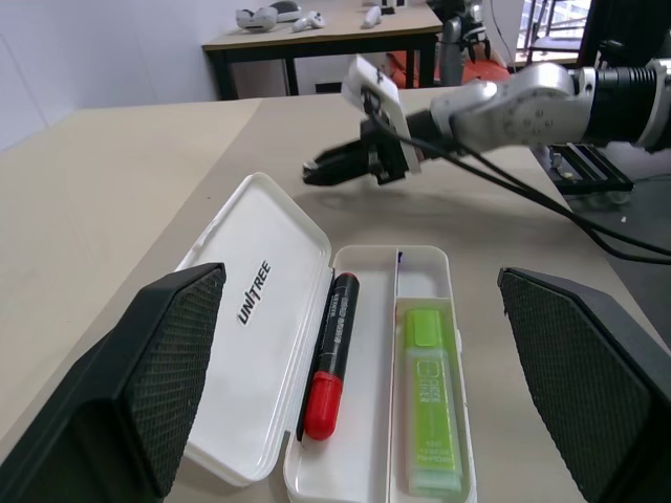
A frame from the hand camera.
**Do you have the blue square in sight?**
No

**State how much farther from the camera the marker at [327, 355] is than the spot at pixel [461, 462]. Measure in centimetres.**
About 4.0 cm

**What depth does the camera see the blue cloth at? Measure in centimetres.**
No blue cloth in view

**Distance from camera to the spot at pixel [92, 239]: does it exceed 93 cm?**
No

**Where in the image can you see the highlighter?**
[430, 403]

